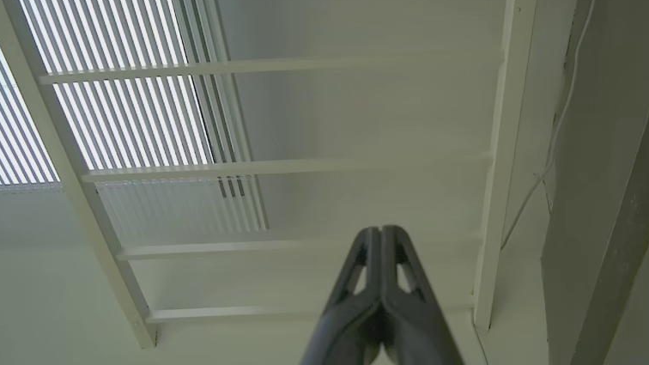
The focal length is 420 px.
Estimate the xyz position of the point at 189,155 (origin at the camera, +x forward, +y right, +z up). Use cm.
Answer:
(88.0, -27.0, 5.4)

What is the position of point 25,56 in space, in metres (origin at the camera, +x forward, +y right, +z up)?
(0.751, -0.502, 0.212)

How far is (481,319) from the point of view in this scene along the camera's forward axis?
3.151 feet

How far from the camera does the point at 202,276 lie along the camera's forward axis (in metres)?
1.097

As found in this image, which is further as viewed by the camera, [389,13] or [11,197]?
[11,197]

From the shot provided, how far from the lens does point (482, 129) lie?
97.3cm

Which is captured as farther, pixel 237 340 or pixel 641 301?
pixel 237 340

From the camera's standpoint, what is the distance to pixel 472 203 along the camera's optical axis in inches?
42.06

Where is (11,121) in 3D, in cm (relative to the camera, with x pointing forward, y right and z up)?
(112.2, -78.7, 15.2)

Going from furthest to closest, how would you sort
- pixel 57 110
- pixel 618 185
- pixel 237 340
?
1. pixel 237 340
2. pixel 57 110
3. pixel 618 185

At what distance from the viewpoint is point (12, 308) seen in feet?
3.805

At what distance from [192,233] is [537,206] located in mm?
877

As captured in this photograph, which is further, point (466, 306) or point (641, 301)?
point (466, 306)

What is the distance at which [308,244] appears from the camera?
2.986ft

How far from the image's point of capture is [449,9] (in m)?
0.842

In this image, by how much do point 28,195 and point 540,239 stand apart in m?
1.377

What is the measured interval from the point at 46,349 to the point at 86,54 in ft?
2.561

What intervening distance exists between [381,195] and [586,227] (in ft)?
1.604

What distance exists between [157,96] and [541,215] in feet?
2.975

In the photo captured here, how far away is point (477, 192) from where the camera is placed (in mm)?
1054

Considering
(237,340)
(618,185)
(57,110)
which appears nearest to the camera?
(618,185)

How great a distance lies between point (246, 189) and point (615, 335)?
869 millimetres

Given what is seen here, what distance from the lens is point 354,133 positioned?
3.315ft
